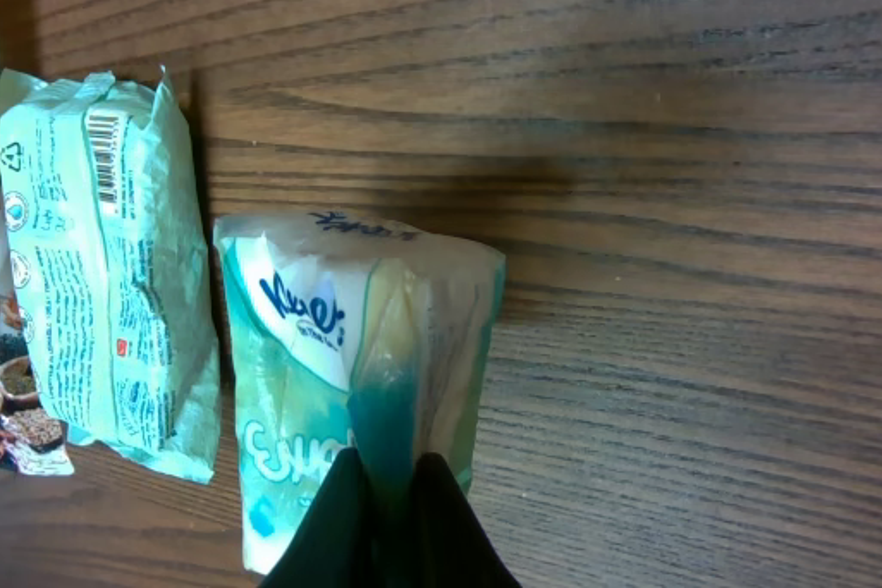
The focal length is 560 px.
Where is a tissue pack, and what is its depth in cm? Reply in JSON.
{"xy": [329, 348], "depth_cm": 9.0}
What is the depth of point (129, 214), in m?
0.15
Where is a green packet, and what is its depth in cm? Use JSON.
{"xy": [105, 262], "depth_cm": 17.0}
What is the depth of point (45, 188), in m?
0.17
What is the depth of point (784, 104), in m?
0.12
